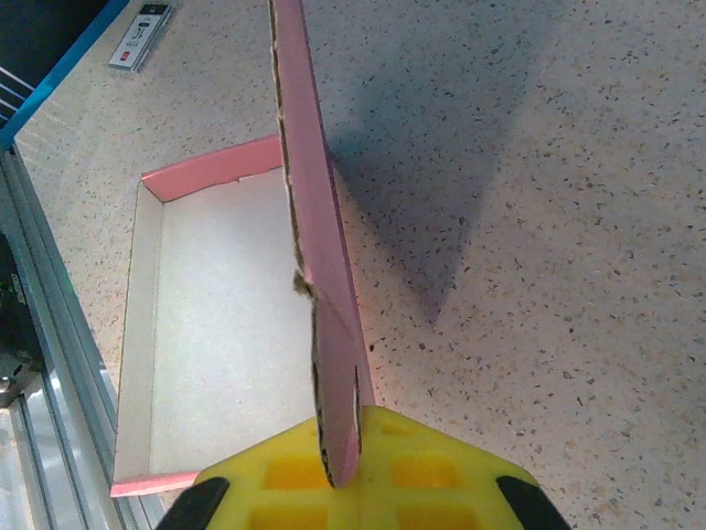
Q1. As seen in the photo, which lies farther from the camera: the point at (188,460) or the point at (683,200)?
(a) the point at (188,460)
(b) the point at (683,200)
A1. (a)

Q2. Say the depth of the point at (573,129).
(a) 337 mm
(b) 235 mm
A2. (b)

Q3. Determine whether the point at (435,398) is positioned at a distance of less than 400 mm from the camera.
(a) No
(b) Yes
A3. (b)

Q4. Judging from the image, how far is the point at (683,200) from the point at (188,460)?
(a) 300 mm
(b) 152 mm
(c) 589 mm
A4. (a)

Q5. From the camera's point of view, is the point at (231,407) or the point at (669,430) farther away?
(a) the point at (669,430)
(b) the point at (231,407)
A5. (b)

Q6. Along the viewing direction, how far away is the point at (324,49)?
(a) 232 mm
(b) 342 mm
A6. (b)

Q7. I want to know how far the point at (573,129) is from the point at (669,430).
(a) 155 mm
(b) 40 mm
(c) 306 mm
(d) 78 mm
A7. (a)

